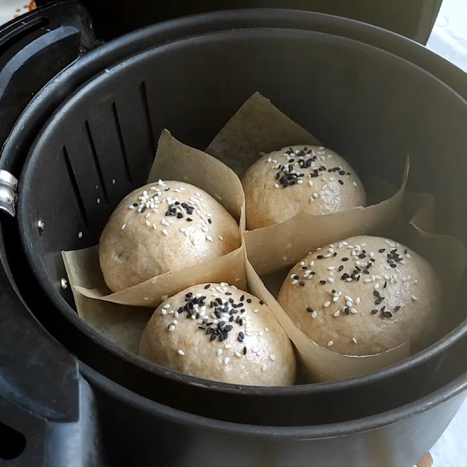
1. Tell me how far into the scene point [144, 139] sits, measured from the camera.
502 mm.
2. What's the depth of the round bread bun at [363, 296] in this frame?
424 mm.
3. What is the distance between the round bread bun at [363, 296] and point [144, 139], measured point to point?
168 mm.
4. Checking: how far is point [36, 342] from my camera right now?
352 mm.
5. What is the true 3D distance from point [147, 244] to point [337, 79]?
149 mm.
